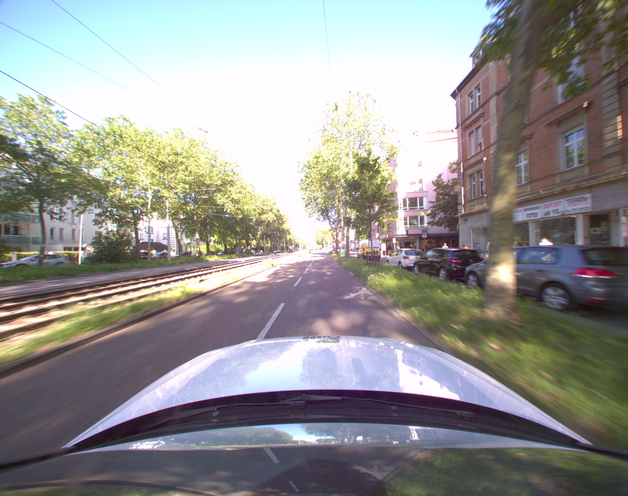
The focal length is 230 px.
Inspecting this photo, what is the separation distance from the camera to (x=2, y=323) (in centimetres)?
544

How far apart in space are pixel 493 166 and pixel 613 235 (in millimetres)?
13606

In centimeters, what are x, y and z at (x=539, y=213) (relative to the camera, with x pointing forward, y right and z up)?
(1387, 1308, 193)

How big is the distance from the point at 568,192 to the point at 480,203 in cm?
681

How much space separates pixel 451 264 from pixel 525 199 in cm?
949

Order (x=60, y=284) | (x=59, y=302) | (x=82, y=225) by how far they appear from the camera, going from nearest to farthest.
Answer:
(x=59, y=302) < (x=60, y=284) < (x=82, y=225)

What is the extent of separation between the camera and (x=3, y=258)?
16.6m

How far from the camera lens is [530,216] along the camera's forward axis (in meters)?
14.5

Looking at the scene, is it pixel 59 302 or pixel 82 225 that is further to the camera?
pixel 82 225

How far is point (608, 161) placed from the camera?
10.6 m

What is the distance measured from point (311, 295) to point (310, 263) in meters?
16.8

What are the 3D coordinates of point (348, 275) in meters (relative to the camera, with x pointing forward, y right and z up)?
(12.73, 1.65, -1.57)

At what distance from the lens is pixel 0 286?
1304 centimetres

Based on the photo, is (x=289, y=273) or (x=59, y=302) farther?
(x=289, y=273)

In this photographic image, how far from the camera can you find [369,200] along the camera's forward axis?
13.5 m

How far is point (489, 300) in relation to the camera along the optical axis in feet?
13.9

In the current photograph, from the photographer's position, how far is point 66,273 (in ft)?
56.9

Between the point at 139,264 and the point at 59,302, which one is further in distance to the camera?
the point at 139,264

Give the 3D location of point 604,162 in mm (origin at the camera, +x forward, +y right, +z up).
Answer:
(10698, 13033, 3792)

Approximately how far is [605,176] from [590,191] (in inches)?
39.2

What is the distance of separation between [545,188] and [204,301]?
18.6 meters

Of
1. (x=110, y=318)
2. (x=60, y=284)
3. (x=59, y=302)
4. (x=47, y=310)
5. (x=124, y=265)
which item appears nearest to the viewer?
(x=110, y=318)

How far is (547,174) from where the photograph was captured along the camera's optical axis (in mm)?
13558
